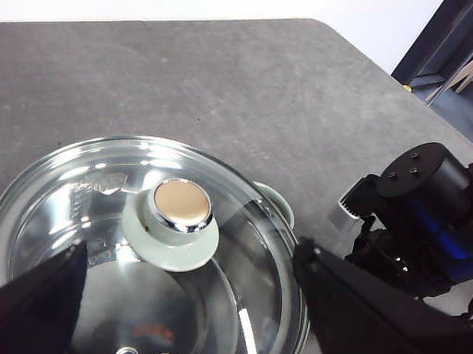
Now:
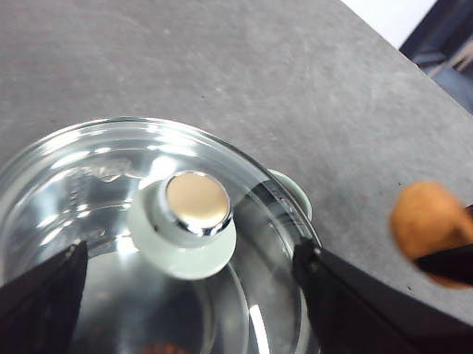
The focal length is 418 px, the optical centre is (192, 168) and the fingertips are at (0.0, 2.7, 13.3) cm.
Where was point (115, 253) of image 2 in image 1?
[115, 262]
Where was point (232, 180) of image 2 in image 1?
[217, 189]
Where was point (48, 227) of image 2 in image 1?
[55, 235]
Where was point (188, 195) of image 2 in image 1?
[174, 199]
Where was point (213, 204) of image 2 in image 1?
[196, 205]
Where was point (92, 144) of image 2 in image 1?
[91, 160]
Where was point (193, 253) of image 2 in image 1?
[180, 248]
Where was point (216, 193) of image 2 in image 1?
[198, 196]
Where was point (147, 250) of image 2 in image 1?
[140, 248]
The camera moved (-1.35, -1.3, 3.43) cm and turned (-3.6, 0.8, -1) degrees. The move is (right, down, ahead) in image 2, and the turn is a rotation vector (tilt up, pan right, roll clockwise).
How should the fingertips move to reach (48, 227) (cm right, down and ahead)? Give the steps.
In image 1: (55, 235)
Lens distortion: small
Without the rotation = (55, 235) rotated by (3.6, -0.8, 1) degrees = (49, 206)
Shift in y = 206 - 227 = -21 px
Pixels from centre = 206 - 168 = 38 px
Depth = (focal length × move down - pixels from centre × move ahead) / shift = (418 × (-1.3) - 38 × 3.43) / (-21) = (-543.4 - 130.34) / (-21) = -673.74 / (-21) = 32.1 cm
Right of the camera = (x - centre x) × depth / focal length = (48 - 192) × 32.1 / 418 = -11.1 cm
Down from the camera = (y - centre y) × depth / focal length = (227 - 168) × 32.1 / 418 = 4.5 cm
From the fingertips = (right, down, depth) - fingertips = (-11.1, 4.5, 32.1) - (0.0, 2.7, 13.3) = (-11.1, 1.8, 18.8) cm
Would the fingertips close on that exact spot? no
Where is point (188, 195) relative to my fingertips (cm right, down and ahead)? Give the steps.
In image 1: (174, 199)
Lens distortion: small
Without the rotation = (174, 199) rotated by (3.6, -0.8, 1) degrees = (168, 172)
Shift in y = 172 - 195 = -23 px
Pixels from centre = 172 - 168 = 4 px
Depth = (focal length × move down - pixels from centre × move ahead) / shift = (418 × (-1.3) - 4 × 3.43) / (-23) = (-543.4 - 13.72) / (-23) = -557.12 / (-23) = 24.2 cm
Right of the camera = (x - centre x) × depth / focal length = (188 - 192) × 24.2 / 418 = -0.2 cm
Down from the camera = (y - centre y) × depth / focal length = (195 - 168) × 24.2 / 418 = 1.6 cm
From the fingertips = (right, down, depth) - fingertips = (-0.2, 1.6, 24.2) - (0.0, 2.7, 13.3) = (-0.2, -1.1, 10.9) cm
Would the fingertips close on that exact spot? no
